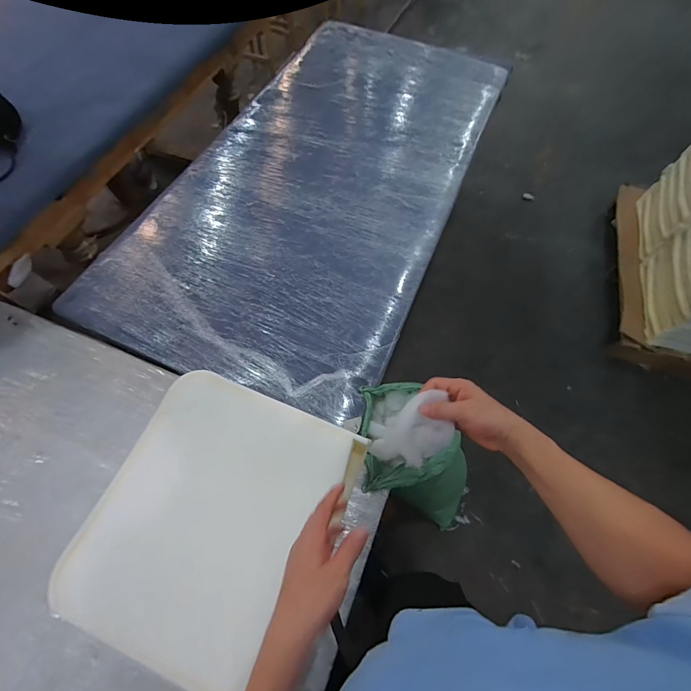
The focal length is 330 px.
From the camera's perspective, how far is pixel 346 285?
36.37 inches

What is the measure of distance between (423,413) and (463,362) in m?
1.108

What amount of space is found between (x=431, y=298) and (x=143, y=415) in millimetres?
1380

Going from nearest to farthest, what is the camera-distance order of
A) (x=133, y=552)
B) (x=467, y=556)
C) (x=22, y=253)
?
(x=133, y=552) < (x=22, y=253) < (x=467, y=556)

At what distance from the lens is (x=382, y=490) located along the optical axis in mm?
717

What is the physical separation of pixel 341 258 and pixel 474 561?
3.885 ft

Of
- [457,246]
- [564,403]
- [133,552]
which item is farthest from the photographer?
[457,246]

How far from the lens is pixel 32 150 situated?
95.9 cm

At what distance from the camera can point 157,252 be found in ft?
3.188

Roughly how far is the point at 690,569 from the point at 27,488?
1100 millimetres

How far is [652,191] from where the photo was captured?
1.670 meters

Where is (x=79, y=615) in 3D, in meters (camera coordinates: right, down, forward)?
(-0.428, 0.433, 0.525)

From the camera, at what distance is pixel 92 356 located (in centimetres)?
84.7

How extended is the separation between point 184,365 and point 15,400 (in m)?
0.402

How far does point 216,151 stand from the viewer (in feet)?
3.965

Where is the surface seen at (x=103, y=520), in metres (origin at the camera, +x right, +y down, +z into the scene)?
(-0.423, 0.305, 0.570)

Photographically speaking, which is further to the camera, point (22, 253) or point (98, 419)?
point (22, 253)

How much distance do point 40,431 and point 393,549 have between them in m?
1.177

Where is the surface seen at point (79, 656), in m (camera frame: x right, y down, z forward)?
(-0.487, 0.570, 0.598)

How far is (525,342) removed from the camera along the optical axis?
5.058ft

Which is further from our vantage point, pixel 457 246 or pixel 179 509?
pixel 457 246

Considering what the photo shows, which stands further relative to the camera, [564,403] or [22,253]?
[564,403]

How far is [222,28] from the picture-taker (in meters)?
1.278
